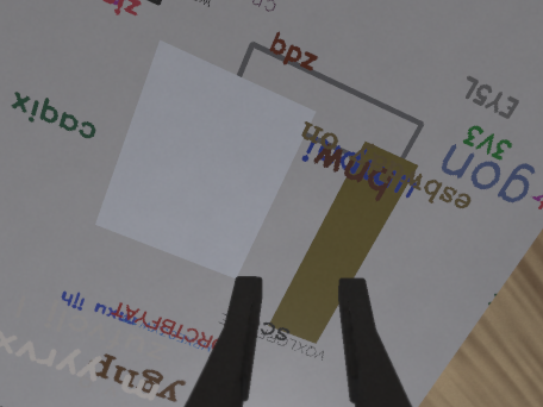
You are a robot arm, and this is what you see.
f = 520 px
Which one is more in the foreground, the surface at (375, 125) or the surface at (74, 331)?
a) the surface at (375, 125)
b) the surface at (74, 331)
Answer: a)
What's the depth to the surface at (513, 143)?
a) 13.4 inches
b) 6.7 inches
Answer: b)
Estimate depth: the surface at (520, 206).
a) 7.1 inches
b) 4.9 inches
Answer: a)
Depth to the surface at (430, 223), please.
a) 11.4 inches
b) 7.2 inches
c) 17.9 inches
d) 28.3 inches
Answer: b)
Let me know the depth of the surface at (101, 260).
a) 7.6 inches
b) 4.6 inches
c) 12.6 inches
d) 20.8 inches
Answer: a)
